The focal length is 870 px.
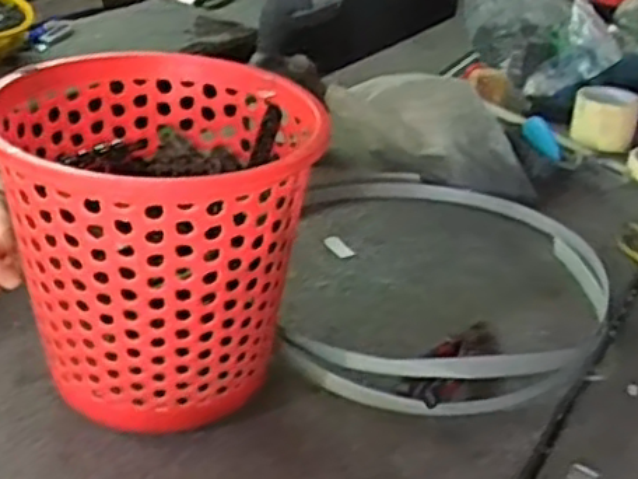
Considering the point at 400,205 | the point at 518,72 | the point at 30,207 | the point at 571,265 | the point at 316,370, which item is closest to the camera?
the point at 30,207

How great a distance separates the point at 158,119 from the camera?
2.523 ft

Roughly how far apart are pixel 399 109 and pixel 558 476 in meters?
0.528

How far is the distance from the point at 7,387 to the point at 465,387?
38.5 centimetres

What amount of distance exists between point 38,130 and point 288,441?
1.061 feet

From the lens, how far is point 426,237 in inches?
39.31

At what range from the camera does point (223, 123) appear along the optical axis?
769 mm

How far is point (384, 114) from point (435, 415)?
1.497ft

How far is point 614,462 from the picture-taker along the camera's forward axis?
0.708 metres

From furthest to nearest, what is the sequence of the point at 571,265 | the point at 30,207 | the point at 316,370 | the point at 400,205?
the point at 400,205
the point at 571,265
the point at 316,370
the point at 30,207

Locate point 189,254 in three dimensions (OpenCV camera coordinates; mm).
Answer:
(-88, 10, 594)

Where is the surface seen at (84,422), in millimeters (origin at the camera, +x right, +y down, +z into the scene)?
(-188, 147, 704)

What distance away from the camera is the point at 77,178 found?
563mm

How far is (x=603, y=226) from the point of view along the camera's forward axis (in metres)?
1.061

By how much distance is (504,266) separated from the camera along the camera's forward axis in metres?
0.955

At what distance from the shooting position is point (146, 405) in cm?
66.3

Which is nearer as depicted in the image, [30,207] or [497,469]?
[30,207]

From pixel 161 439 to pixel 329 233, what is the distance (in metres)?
0.370

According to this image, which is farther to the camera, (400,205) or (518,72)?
(518,72)

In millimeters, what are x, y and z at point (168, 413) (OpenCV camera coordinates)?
(-116, 134, 673)

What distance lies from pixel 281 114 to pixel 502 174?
1.408ft

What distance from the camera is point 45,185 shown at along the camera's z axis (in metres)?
0.571

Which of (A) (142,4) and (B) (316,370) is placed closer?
(B) (316,370)
